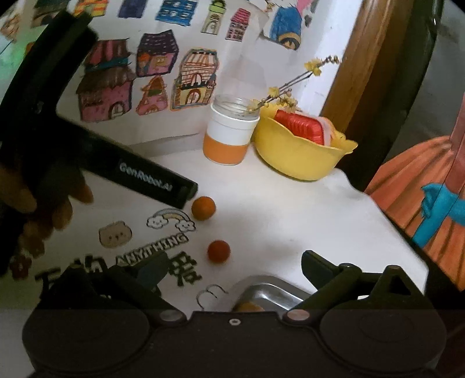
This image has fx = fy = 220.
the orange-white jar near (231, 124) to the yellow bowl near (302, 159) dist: 13.2 cm
